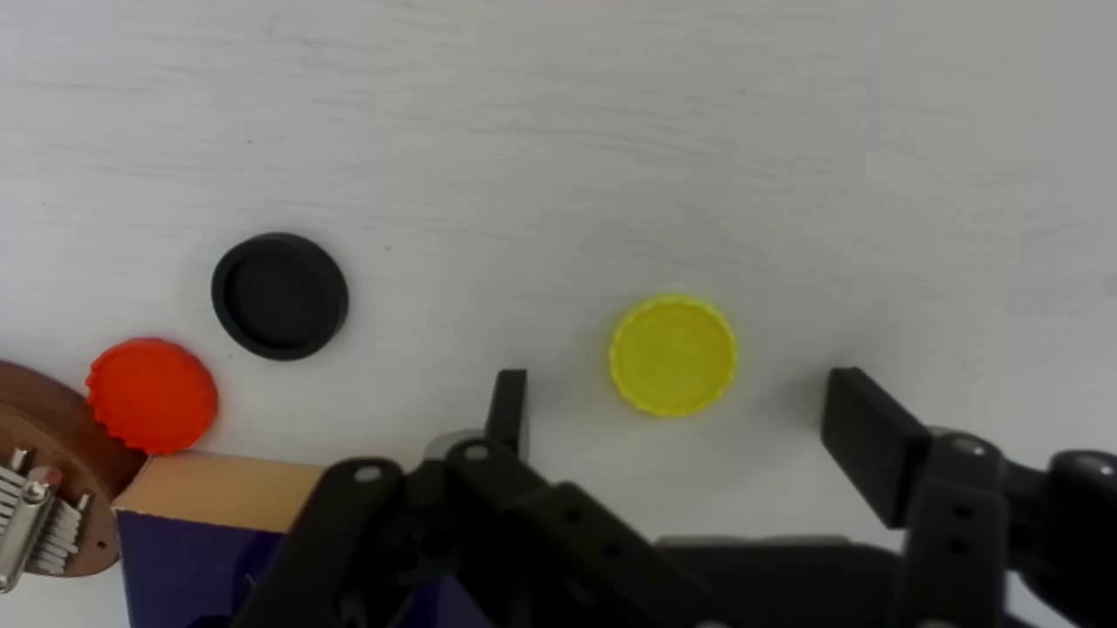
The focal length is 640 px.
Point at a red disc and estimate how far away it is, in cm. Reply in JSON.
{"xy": [153, 396], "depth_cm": 17.1}
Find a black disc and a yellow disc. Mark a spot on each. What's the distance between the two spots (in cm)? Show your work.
Black disc: at (279, 296), depth ≈ 16.0 cm
Yellow disc: at (672, 355), depth ≈ 16.1 cm
Gap in the image plane ≈ 9.9 cm
Depth gap = 16.1 - 16.0 = 0.1 cm
Total distance = √(gap in the image plane² + depth gap²) = √(9.9² + 0.1²) = 9.9 cm
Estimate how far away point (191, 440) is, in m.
0.175
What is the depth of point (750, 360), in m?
0.165
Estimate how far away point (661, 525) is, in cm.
18.3
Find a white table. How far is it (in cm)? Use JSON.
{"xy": [612, 131], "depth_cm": 14.8}
